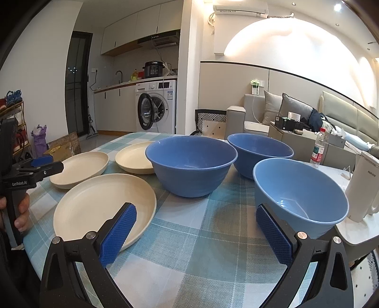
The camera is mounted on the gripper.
Operator: gripper aperture needed for the large bowl at (x=190, y=163)?
(A) 11.7 cm (B) 2.5 cm (C) 1.1 cm (D) 5.4 cm
Robot: A
Operator: How far is the large bowl at (x=190, y=163) located from the lighter blue bowl at (x=300, y=192)?
(A) 16.0 cm (B) 24.3 cm
Robot: B
Operator: hey which is further back, the lighter blue bowl at (x=300, y=192) or the large bowl at (x=190, y=163)
(A) the lighter blue bowl (B) the large bowl
Robot: B
